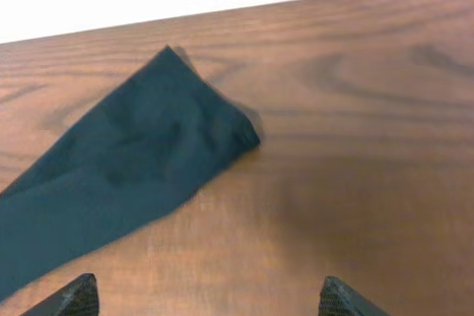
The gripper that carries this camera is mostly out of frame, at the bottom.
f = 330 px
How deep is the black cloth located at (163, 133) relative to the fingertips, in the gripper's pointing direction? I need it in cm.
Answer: 17.9 cm
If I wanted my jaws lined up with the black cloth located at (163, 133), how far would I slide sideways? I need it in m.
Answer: 0.037 m left
